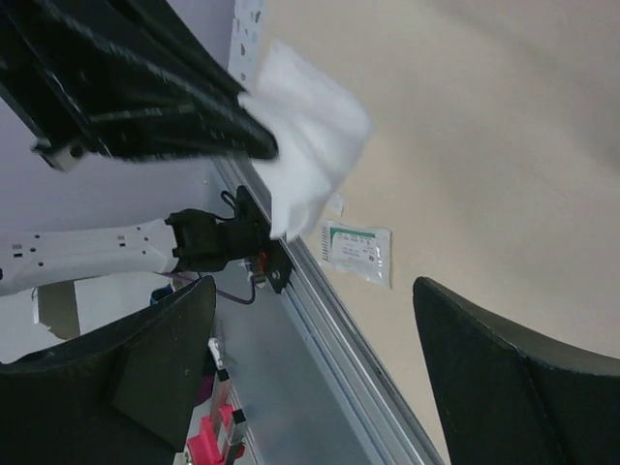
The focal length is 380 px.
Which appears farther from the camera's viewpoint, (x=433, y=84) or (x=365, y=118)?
(x=433, y=84)

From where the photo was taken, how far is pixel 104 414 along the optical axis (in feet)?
0.232

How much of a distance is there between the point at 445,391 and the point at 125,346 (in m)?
0.088

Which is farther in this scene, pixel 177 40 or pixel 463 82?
pixel 463 82

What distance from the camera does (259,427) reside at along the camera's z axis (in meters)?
0.792

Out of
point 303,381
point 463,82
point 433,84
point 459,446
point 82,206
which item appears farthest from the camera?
point 82,206

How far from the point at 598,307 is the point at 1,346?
1.505 m

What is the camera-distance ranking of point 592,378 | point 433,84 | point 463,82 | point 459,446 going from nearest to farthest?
1. point 592,378
2. point 459,446
3. point 463,82
4. point 433,84

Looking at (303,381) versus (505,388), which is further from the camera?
(303,381)

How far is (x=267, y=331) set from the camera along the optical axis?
0.668 meters

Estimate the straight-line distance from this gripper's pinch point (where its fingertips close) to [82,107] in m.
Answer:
0.122

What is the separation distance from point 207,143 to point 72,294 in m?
1.153

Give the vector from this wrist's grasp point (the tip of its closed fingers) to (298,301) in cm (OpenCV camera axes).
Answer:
(-2.6, 7.3, 39.8)

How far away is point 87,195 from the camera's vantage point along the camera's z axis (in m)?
0.744

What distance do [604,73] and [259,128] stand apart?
0.185m

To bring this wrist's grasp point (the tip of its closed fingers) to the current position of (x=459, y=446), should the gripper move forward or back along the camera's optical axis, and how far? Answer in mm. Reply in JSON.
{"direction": "back", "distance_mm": 48}

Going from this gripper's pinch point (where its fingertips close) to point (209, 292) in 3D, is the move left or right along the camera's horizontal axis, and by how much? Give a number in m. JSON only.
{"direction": "left", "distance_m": 0.038}

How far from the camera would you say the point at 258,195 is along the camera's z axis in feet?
2.008

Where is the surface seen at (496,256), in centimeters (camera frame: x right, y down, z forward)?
(12.6, 1.2, 26.8)

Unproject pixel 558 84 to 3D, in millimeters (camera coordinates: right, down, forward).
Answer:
(138, -88, 216)

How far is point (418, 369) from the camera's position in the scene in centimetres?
35.2

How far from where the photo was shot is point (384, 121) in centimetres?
34.4

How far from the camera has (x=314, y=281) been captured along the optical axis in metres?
0.499

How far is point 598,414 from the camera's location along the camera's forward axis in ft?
0.173

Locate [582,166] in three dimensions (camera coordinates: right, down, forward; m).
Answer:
(0.149, -0.041, 0.212)

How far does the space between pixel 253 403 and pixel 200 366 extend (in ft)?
2.449

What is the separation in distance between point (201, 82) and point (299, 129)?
0.043 metres
